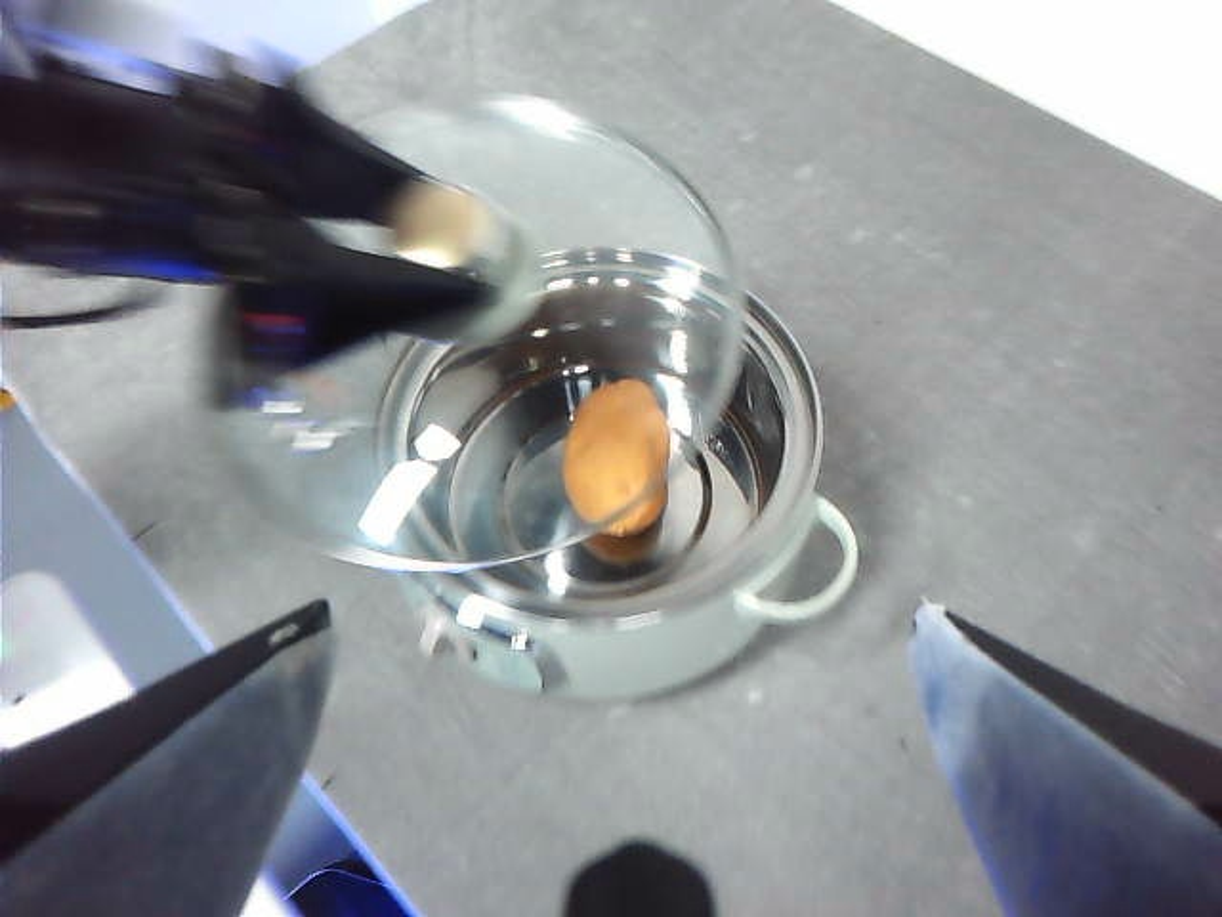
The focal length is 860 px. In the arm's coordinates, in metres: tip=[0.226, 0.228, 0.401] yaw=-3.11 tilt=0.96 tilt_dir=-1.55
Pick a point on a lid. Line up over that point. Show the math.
Lid: pixel (413, 453)
Where the gripper would land: (612, 911)
Error right in the image ~ -0.112 m
Error up in the image ~ 0.210 m
Image right, in the arm's axes = (cos(yaw), sin(yaw)) = (cos(-3.11), sin(-3.11)) = (-1.000, -0.032)
Image up, in the arm's axes = (-sin(yaw), cos(yaw)) = (0.032, -1.000)
Move = error right * image right + error up * image up = -0.112 * (-1.000, -0.032) + 0.210 * (0.032, -1.000) = (0.119, -0.206) m
New position = tip + move = (0.226, 0.228) + (0.119, -0.206) = (0.345, 0.022) m
Length of the move = sqrt(0.119**2 + (-0.206)**2) = 0.238 m
Already lined up (within 0.02 m)? 0.238 >= 0.02, so no
